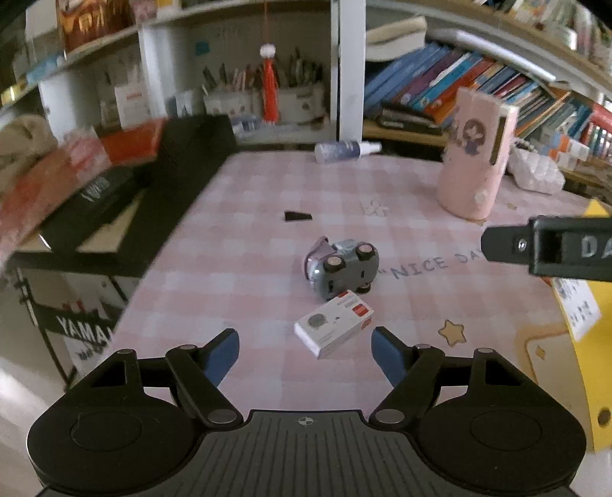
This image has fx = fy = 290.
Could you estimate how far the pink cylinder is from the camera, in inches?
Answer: 10.2
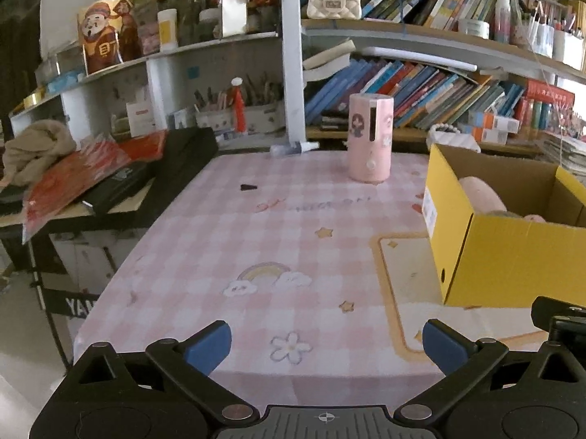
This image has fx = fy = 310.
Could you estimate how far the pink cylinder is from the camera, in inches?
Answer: 19.2
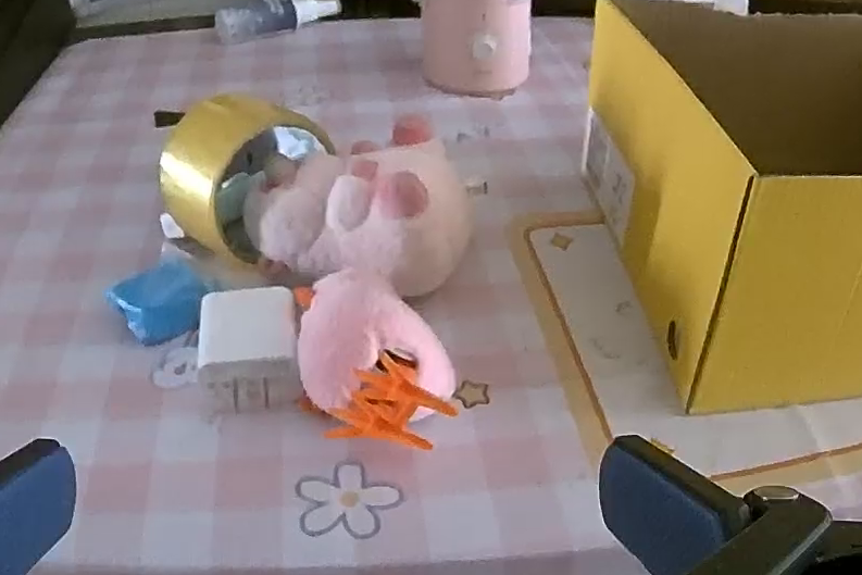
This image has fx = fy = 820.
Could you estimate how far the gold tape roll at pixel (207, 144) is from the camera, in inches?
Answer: 15.1
